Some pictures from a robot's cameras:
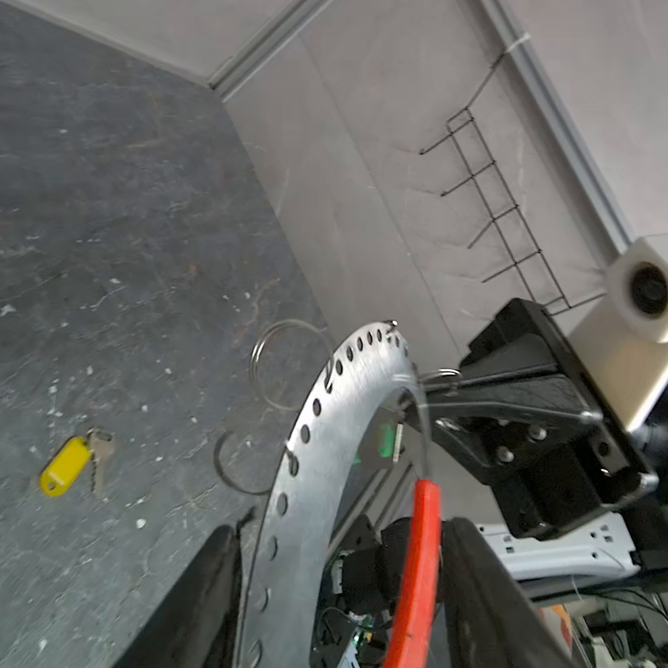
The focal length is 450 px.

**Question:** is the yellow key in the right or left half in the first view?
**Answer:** left

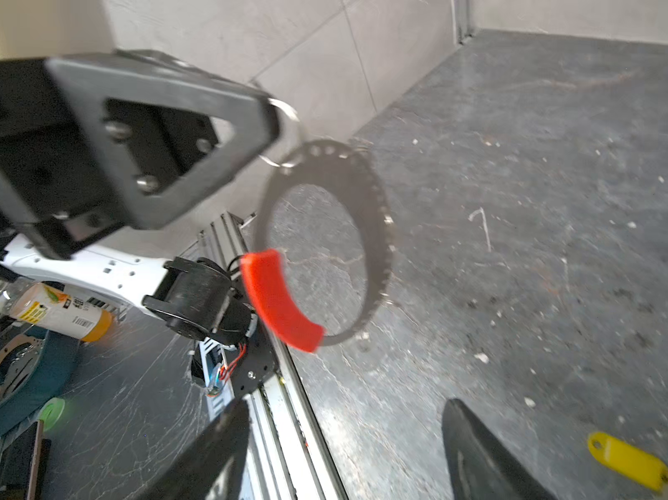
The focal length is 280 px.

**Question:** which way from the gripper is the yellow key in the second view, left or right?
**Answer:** right

